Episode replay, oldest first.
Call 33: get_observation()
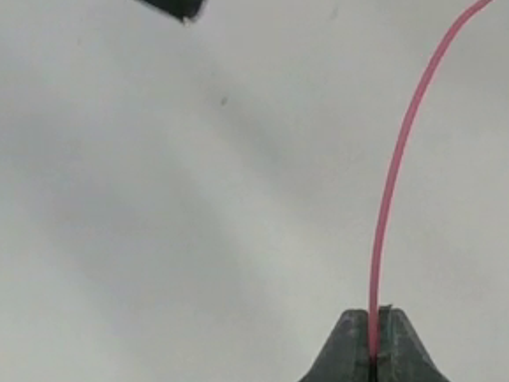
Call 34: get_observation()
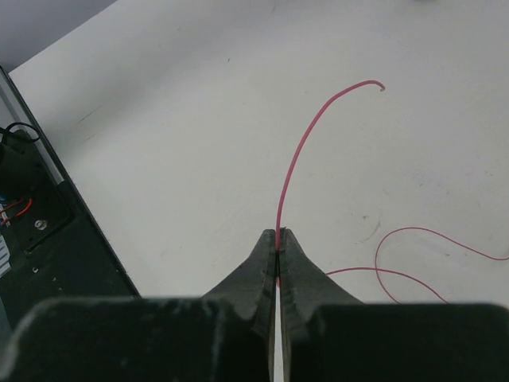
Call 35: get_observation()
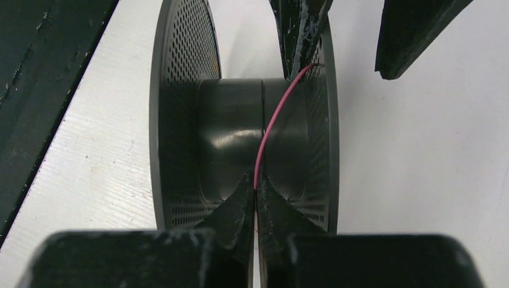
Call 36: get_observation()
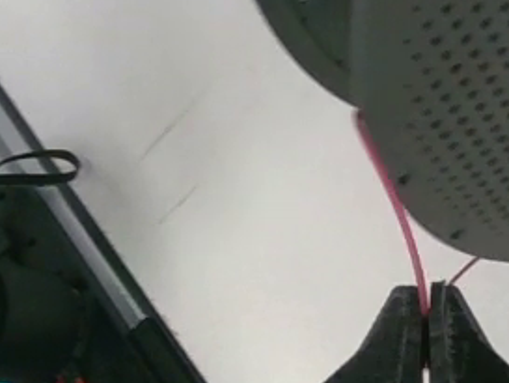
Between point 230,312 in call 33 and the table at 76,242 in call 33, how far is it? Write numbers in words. one hundred eight millimetres
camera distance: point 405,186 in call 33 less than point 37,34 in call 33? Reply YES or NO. YES
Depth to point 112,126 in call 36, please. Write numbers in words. four hundred ninety-nine millimetres
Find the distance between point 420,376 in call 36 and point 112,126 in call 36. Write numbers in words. four hundred nineteen millimetres
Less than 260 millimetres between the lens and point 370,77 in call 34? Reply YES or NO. NO
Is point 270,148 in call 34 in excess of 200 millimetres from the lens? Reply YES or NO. YES
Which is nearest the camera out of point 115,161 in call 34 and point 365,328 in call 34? point 365,328 in call 34
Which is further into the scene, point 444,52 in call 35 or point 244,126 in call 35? point 444,52 in call 35
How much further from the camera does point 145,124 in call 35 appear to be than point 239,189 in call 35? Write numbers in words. one hundred ninety-two millimetres
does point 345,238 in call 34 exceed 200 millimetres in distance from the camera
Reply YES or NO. YES
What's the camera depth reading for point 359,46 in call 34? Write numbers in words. four hundred fifty-one millimetres
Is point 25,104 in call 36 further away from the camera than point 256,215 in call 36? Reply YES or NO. YES
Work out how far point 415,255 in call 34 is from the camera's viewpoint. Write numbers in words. three hundred twenty-one millimetres
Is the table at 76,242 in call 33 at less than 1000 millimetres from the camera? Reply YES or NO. YES
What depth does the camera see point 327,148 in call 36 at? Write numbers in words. four hundred twenty millimetres
